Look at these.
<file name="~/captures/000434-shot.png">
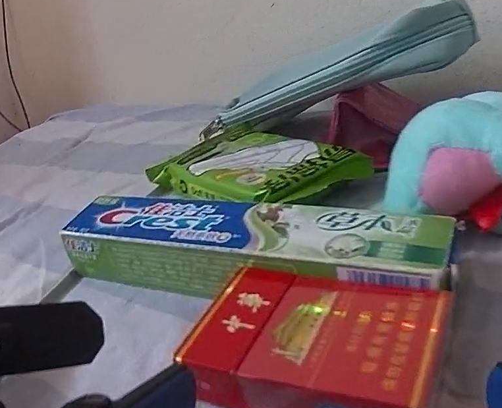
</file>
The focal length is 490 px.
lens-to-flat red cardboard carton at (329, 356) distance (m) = 0.14
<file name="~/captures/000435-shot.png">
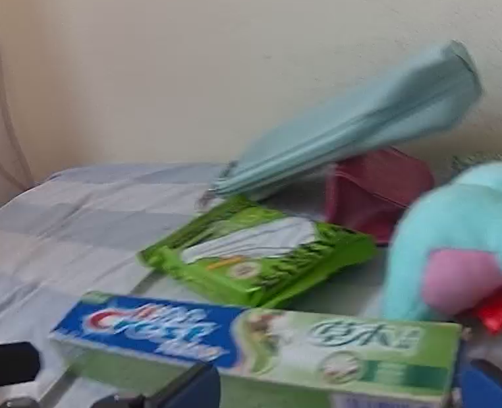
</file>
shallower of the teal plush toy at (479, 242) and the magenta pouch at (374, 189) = teal plush toy
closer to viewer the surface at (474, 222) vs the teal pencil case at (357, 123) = surface at (474, 222)
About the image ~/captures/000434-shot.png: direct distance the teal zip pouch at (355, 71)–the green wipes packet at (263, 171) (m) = 0.08
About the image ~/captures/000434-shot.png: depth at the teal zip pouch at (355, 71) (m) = 0.29
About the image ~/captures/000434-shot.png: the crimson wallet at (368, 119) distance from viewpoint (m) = 0.30
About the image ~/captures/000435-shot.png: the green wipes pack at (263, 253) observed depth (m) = 0.26
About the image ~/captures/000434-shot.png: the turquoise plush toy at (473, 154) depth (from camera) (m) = 0.18
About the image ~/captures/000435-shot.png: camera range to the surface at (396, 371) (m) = 0.15
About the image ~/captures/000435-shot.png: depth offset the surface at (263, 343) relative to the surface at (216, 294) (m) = -0.07
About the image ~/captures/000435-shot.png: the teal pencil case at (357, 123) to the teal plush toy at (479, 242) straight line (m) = 0.12
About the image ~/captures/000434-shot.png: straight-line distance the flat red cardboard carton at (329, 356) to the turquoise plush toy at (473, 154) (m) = 0.10
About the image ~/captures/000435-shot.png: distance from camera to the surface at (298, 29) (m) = 0.40
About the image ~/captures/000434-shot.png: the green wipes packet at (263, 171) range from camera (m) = 0.28
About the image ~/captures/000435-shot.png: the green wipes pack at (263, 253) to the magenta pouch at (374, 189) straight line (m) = 0.07
